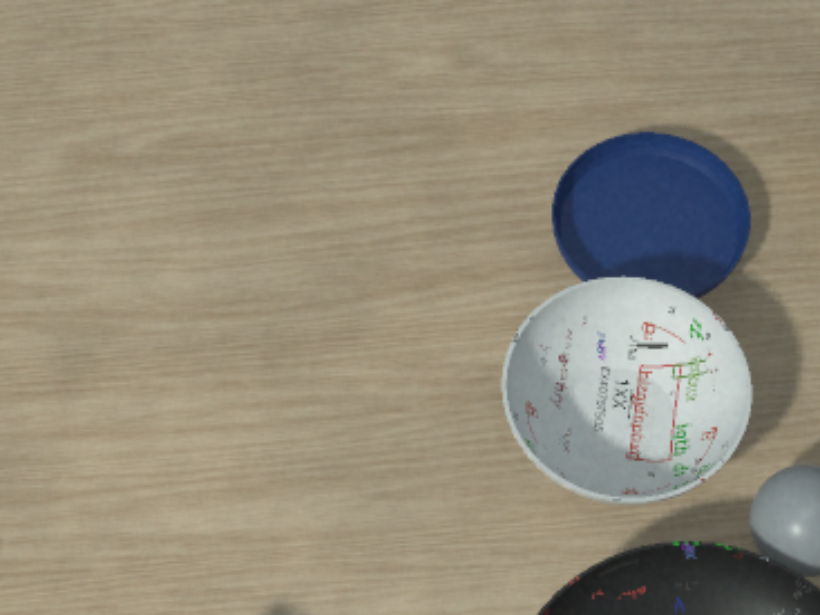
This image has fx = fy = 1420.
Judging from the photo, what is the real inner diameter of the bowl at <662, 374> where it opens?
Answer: around 93mm
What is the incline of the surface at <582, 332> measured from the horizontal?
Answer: around 47 deg
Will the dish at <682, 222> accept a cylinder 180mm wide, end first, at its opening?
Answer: no
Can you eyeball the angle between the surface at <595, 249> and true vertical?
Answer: around 90 deg
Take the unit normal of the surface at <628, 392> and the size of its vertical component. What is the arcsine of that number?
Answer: around 90 deg
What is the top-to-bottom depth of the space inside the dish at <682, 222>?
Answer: around 11mm
